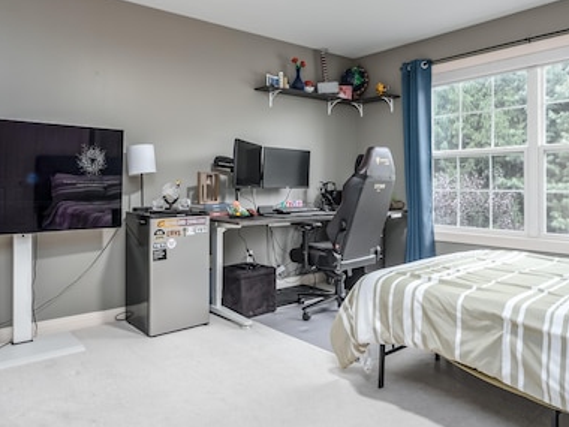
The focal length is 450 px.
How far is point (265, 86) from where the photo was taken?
13.7 feet

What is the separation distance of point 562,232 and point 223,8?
3.23m

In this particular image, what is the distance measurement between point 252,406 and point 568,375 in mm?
1327

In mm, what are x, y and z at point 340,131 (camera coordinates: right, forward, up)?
(611, 5007, 927)

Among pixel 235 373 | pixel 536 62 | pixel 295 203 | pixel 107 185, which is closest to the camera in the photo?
pixel 235 373

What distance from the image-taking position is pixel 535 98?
12.2 feet

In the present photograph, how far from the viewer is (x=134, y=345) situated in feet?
9.76

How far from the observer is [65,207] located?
9.51 ft

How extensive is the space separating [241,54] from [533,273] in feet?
9.66

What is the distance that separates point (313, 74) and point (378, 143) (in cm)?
102

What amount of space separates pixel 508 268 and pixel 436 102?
2348 millimetres

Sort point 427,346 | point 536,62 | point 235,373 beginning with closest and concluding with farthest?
point 427,346
point 235,373
point 536,62

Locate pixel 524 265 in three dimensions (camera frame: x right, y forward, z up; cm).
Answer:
(137, 269, -29)

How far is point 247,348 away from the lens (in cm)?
299

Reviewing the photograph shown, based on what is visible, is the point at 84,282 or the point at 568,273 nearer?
the point at 568,273

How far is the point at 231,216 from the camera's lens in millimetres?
3588

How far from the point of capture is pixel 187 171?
3780 mm

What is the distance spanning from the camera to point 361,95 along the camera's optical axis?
487 centimetres

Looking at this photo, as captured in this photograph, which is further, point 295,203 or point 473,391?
point 295,203

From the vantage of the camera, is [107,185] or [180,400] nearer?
[180,400]

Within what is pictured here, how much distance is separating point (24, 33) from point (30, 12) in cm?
16

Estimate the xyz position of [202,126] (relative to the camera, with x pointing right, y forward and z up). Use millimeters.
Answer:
(-719, 3851, 763)

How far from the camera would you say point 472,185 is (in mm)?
4242
